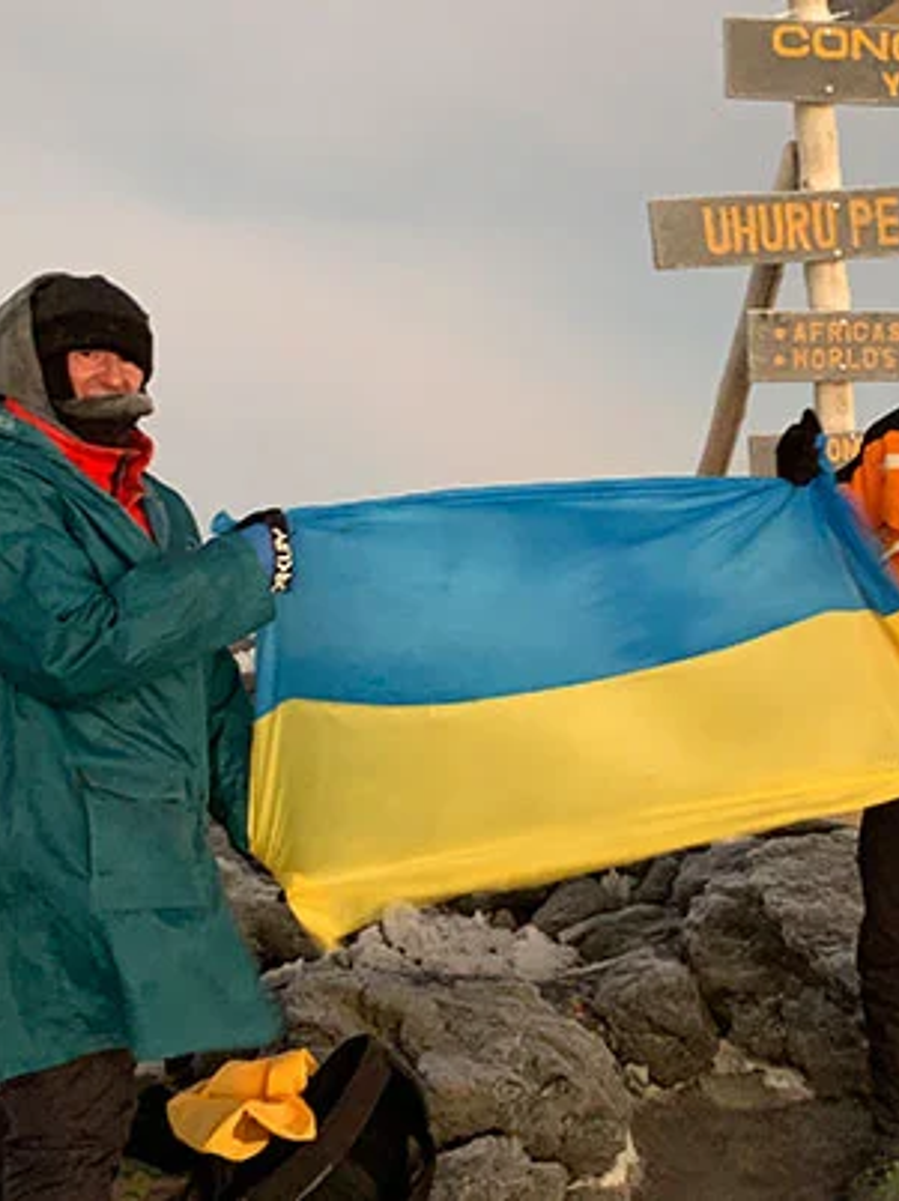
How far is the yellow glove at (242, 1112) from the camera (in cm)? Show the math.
Opposite edges: (166, 1111), (308, 1086)
Physical size ≈ 30.0 cm
Apparent size = √((308 - 166)² + (1111 - 1086)²) = 144 px
Focal length ≈ 1480 px
Distance = focal length × physical size / apparent size = 1480 × 30.0 / 144 = 308.3 cm
